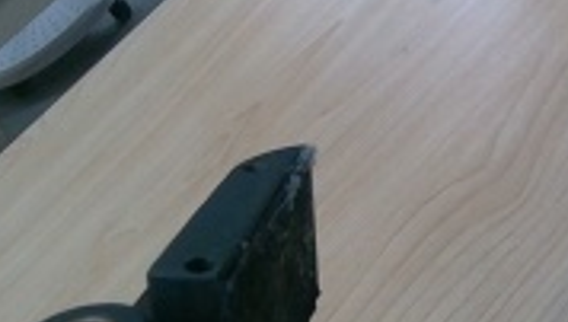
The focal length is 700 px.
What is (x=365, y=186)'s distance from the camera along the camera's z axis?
1.115 feet

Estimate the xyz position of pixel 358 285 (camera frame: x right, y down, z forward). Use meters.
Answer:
(0.034, 0.055, 0.307)

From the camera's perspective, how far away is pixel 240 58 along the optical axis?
1.523ft

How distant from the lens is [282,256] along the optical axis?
90 millimetres

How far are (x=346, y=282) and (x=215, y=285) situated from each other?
0.245 metres

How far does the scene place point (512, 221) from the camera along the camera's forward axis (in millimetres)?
280

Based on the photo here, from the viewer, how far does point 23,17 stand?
4.969ft

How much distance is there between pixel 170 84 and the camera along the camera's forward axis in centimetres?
49.2

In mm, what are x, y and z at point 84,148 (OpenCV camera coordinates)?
(-129, -9, 504)

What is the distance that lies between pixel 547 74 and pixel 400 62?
8.9 cm

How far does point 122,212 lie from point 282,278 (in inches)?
14.11

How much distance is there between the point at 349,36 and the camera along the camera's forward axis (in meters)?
0.417

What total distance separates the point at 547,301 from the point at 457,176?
78mm

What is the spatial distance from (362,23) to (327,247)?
0.153 meters

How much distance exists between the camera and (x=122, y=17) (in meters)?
2.003

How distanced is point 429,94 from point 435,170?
0.165 ft

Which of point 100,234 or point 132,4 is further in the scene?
point 132,4

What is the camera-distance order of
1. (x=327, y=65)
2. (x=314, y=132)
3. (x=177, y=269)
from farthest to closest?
(x=327, y=65) > (x=314, y=132) > (x=177, y=269)

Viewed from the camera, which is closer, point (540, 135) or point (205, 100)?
point (540, 135)

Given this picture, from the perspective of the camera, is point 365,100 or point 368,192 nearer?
point 368,192

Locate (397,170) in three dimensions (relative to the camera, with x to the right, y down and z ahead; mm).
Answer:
(55, 5, 333)

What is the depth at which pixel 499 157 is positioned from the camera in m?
0.303

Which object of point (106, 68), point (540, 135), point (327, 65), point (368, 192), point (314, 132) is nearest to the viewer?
point (540, 135)
